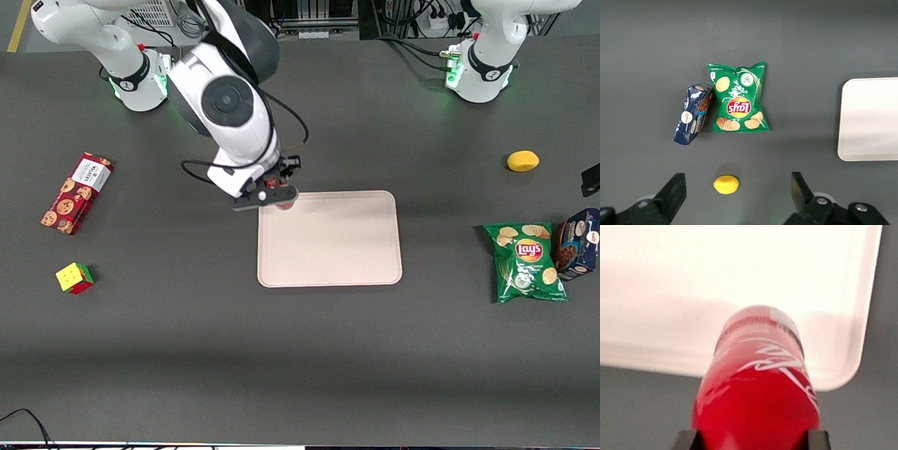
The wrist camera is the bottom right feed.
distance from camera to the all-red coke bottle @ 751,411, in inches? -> Depth: 6.3 in.
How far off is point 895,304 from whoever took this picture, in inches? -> That's 15.1 in.
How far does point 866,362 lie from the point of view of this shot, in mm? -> It's roughly 405 mm from the lens.
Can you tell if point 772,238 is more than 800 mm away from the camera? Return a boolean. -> false
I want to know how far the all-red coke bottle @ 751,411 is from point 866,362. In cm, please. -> That's roughly 26.8 cm.
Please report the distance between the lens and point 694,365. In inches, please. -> Estimated at 16.6 in.
